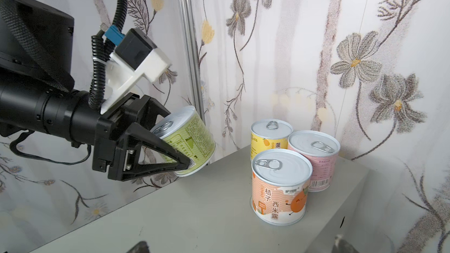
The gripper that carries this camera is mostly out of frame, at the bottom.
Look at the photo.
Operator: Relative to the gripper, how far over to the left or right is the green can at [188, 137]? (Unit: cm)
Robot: left by 6.5 centimeters
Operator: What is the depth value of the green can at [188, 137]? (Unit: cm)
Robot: 23.6 centimeters
